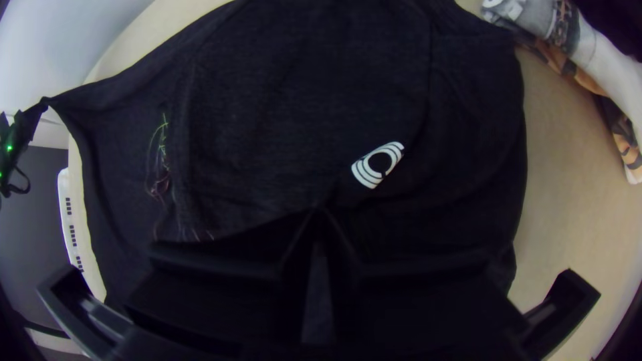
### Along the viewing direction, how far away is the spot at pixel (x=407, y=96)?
121 mm.

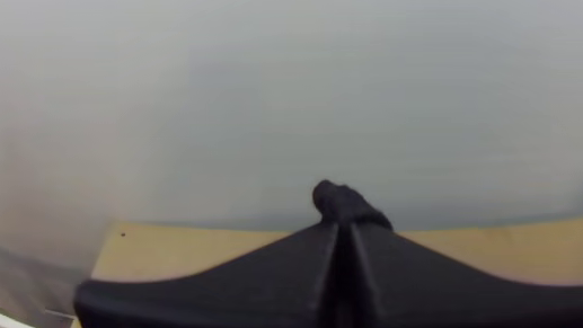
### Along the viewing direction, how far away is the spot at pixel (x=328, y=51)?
420 mm.

